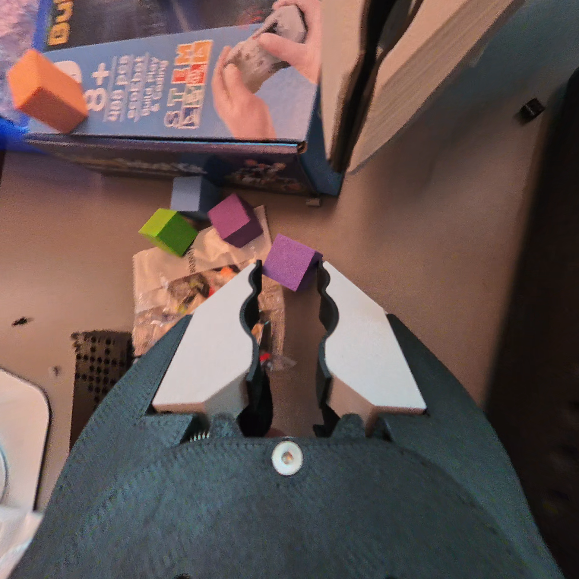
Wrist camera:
Work out how far point (38, 417) is from the camera's viewpoint.
[A] 25.0 cm
[B] 15.8 cm
Answer: A
At what distance from the camera does point (429, 343) appear?
[A] 160.4 cm
[B] 73.1 cm
[C] 33.3 cm
[D] 15.2 cm
Answer: D
Which lies at the greater depth: point (156, 10) or point (563, 289)?
[A] point (156, 10)
[B] point (563, 289)
Answer: A
Point (104, 2): less than 7.5 cm from camera?
[A] Yes
[B] No
Answer: B
Tell me the distance from the viewpoint to point (313, 84).
[A] 18.4 cm
[B] 11.7 cm
Answer: B
For this image, determine the depth of point (555, 492).
[A] 22.7 cm
[B] 11.5 cm
Answer: B
